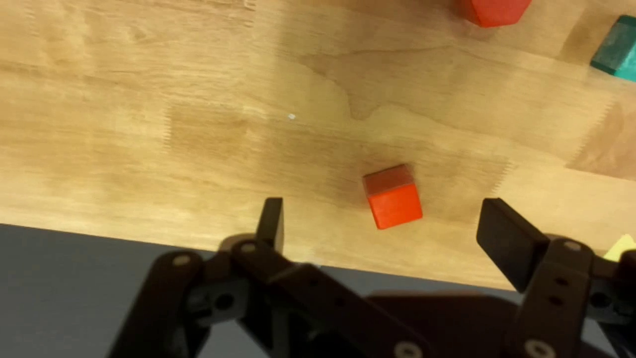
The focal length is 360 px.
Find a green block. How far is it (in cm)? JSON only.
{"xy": [614, 57], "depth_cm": 23.4}
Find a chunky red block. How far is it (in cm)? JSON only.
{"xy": [389, 185], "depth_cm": 27.9}
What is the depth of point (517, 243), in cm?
13.2
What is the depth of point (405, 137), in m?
0.280
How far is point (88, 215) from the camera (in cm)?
30.9
